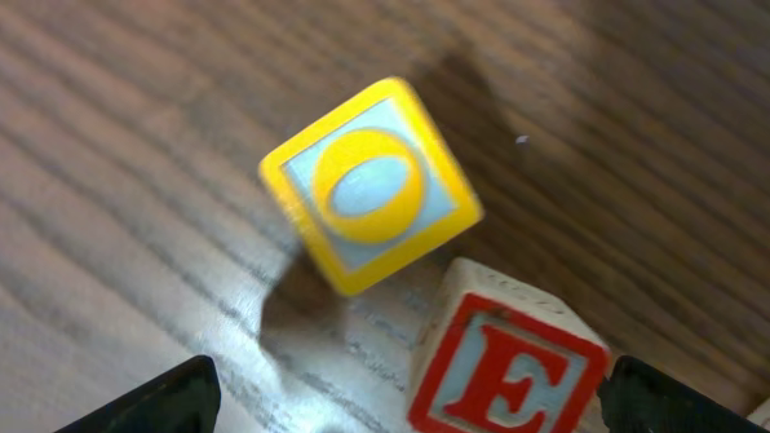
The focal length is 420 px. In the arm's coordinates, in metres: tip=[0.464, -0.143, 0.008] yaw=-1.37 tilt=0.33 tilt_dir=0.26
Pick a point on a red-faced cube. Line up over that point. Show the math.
Red-faced cube: at (510, 356)
Where the gripper would land: (404, 381)
Gap right in the picture ≈ 0.019 m
Gap up in the picture ≈ 0.014 m
Picture right, in the arm's axes = (cos(yaw), sin(yaw)) = (cos(-1.37), sin(-1.37)) = (0.199, -0.980)
Picture up, in the arm's axes = (-sin(yaw), cos(yaw)) = (0.980, 0.199)
Move = gap right × picture right + gap up × picture up = 0.019 × (0.199, -0.980) + 0.014 × (0.980, 0.199) = (0.018, -0.016) m
New position = tip + move = (0.464, -0.143) + (0.018, -0.016) = (0.482, -0.159) m
Distance to move = √(0.018² + (-0.016)²) = 0.024 m
Lined up already (within 0.02 m)? 0.024 ≥ 0.02, so no
